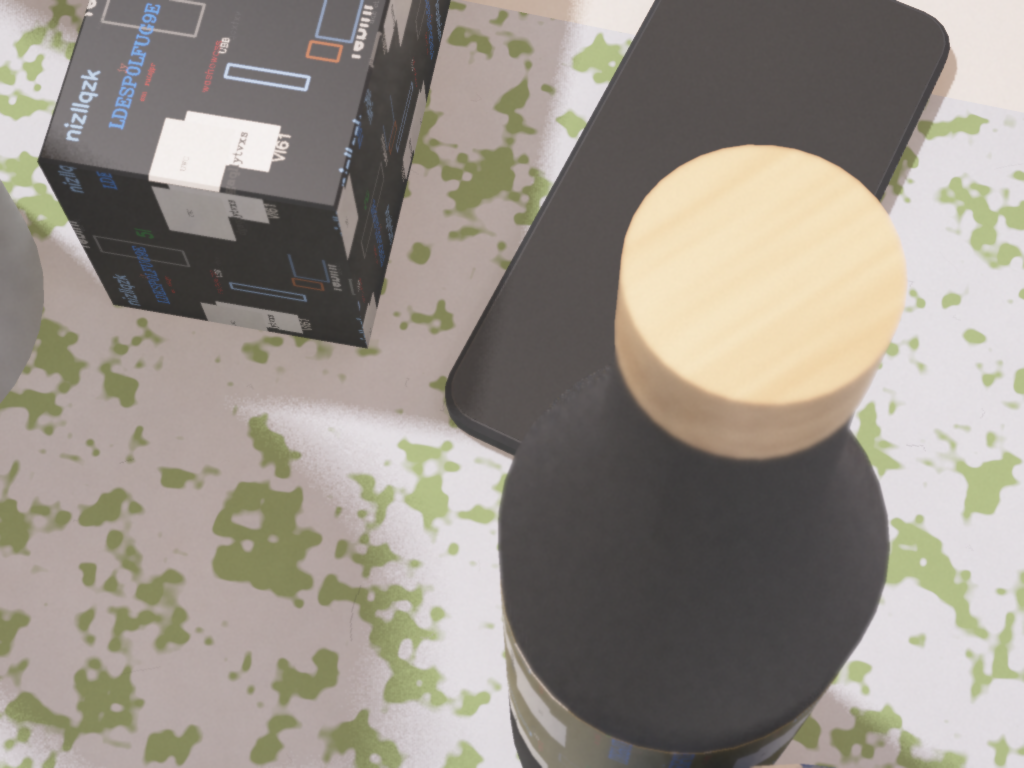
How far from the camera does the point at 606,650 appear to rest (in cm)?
25.8

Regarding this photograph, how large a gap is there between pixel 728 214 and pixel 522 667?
0.420 ft

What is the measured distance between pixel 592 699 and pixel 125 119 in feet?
0.573

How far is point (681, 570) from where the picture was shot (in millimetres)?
238

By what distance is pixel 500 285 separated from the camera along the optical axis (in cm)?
43.6

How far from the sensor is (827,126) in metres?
0.450

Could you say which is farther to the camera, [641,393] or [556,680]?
[556,680]

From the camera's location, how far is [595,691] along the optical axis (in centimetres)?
26.7

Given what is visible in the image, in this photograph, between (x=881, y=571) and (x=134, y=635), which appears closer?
(x=881, y=571)

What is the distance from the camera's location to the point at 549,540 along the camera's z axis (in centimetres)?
25.7

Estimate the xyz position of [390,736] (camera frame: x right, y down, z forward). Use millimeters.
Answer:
(-27, 79, 404)

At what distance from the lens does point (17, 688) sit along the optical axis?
409mm

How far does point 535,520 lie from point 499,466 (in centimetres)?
16.6

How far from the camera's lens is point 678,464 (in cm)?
21.0

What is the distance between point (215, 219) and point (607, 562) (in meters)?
0.170

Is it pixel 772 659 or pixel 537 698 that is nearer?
pixel 772 659

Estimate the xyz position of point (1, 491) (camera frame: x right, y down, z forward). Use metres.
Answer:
(-0.120, 0.025, 0.426)
